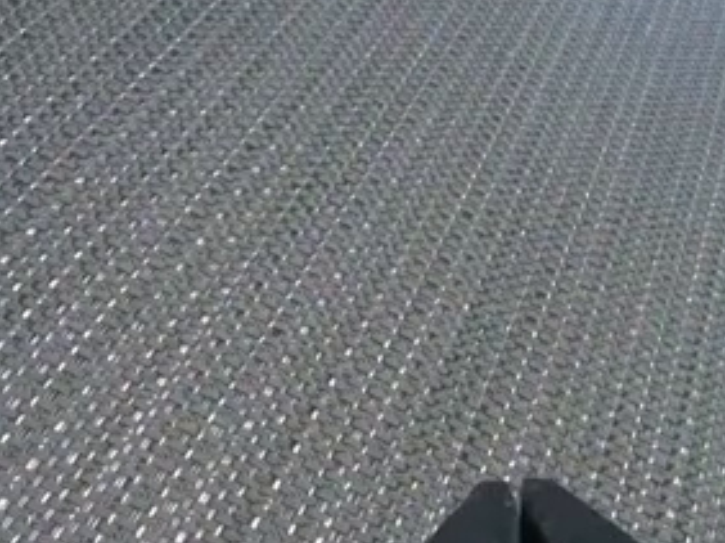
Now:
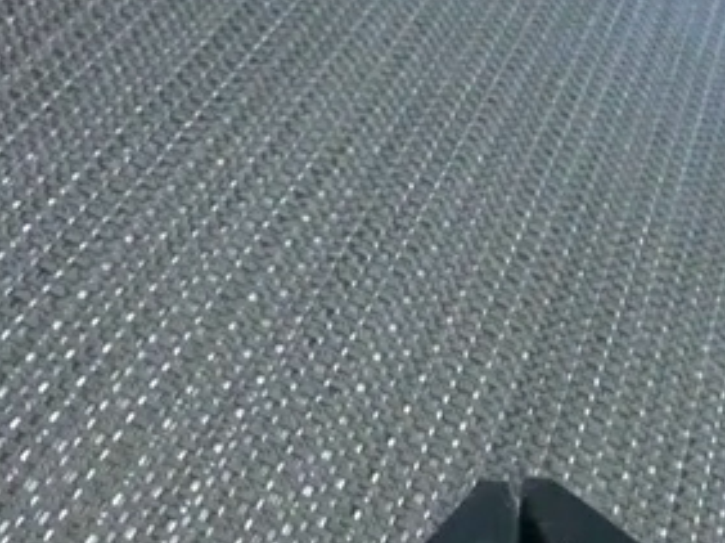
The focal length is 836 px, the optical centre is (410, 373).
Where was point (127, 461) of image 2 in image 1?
[71, 390]
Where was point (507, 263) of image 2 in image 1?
[452, 220]
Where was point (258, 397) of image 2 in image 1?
[202, 335]
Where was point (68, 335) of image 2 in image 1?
[15, 270]
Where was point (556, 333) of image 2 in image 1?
[497, 287]
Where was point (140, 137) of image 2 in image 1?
[94, 85]
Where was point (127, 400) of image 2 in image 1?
[72, 333]
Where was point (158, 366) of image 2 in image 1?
[104, 303]
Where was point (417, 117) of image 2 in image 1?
[369, 79]
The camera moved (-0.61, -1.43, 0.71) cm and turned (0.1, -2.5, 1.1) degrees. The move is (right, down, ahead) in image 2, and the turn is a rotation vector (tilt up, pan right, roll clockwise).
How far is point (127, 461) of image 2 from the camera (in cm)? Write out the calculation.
Same point in image 1: (71, 390)
Lens distortion: small
Corrected for the turn = (71, 390) rotated by (-0.1, 2.5, -1.1) degrees = (113, 397)
Parallax in y = 397 - 461 = -64 px
Pixels from centre = 397 - 373 = 24 px
Depth = (focal length * move down - pixels from centre * move ahead) / parallax = (836 * (-1.43) - 24 * 0.71) / (-64) = (-1195.48 - 17.04) / (-64) = -1212.52 / (-64) = 18.9 cm
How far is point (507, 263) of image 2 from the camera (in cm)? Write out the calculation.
Same point in image 1: (452, 220)
Lens distortion: small
Corrected for the turn = (452, 220) rotated by (-0.1, 2.5, -1.1) degrees = (486, 220)
Parallax in y = 220 - 263 = -43 px
Pixels from centre = 220 - 373 = -153 px
Depth = (focal length * move down - pixels from centre * move ahead) / parallax = (836 * (-1.43) - (-153) * 0.71) / (-43) = (-1195.48 - (-108.63)) / (-43) = -1086.85 / (-43) = 25.3 cm
